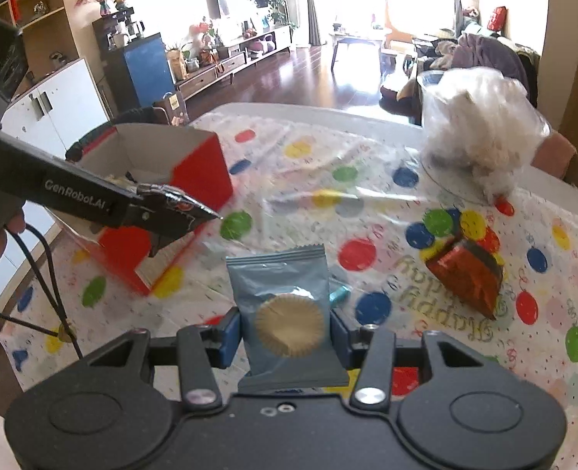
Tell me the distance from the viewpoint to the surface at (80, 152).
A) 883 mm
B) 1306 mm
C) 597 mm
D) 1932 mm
C) 597 mm
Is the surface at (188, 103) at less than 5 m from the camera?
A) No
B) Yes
B) Yes
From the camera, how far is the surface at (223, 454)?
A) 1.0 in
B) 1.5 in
B) 1.5 in
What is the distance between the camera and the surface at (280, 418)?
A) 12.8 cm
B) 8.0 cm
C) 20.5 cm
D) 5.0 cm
D) 5.0 cm
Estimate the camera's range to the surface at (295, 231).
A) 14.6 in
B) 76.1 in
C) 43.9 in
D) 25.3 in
A) 14.6 in
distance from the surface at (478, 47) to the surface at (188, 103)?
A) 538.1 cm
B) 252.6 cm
B) 252.6 cm
